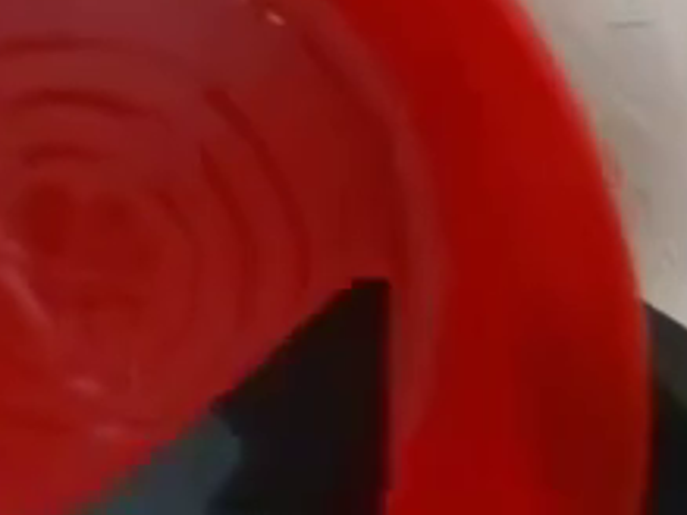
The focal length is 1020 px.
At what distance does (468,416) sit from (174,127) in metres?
0.047

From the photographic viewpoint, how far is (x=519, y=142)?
3.50 inches

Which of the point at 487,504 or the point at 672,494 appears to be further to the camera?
the point at 487,504

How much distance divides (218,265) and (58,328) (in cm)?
2.3

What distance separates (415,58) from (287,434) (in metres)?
0.045

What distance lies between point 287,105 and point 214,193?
0.55 inches

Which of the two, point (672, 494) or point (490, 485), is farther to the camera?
point (490, 485)

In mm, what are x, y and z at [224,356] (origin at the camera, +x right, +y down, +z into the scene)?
(-14, 12, 128)

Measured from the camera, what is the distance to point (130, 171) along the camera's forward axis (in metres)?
0.122

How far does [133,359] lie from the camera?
0.427 ft

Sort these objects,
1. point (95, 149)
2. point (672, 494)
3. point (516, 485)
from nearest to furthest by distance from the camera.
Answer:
point (672, 494) < point (516, 485) < point (95, 149)

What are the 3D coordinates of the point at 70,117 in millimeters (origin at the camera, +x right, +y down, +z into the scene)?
(-32, -17, 121)

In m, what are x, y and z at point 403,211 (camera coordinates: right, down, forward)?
(0.007, -0.005, 0.117)

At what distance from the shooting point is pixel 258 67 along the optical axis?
0.115 m

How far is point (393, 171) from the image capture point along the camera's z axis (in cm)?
11.6

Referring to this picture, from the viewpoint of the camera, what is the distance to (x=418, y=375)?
0.119m

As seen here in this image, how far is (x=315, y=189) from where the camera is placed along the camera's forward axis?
11.9 cm

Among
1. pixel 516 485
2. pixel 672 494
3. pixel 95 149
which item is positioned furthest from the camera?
pixel 95 149

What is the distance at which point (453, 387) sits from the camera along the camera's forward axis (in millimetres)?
114

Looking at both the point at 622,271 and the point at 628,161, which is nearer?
the point at 622,271

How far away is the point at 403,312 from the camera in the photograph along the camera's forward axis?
12.0cm

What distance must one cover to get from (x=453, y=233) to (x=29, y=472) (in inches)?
2.57

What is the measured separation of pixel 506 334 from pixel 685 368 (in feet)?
0.080
